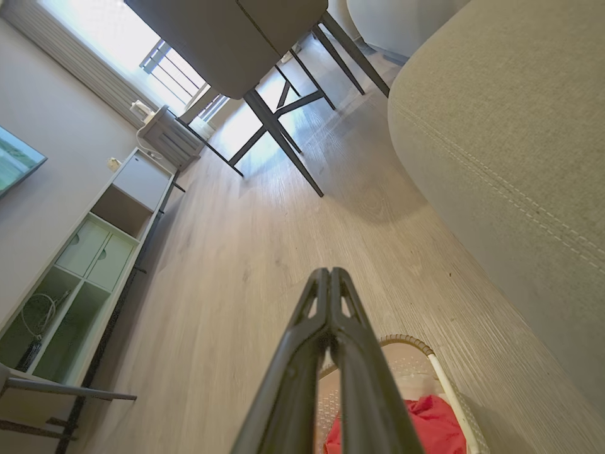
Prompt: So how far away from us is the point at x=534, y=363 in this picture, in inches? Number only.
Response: 16.1

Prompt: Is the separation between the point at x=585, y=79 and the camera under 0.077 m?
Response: no

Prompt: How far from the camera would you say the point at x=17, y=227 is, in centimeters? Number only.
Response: 196.2

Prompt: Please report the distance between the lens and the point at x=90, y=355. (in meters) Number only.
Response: 1.467

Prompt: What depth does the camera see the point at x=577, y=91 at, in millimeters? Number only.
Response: 192

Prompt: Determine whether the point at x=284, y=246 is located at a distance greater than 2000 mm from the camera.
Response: no

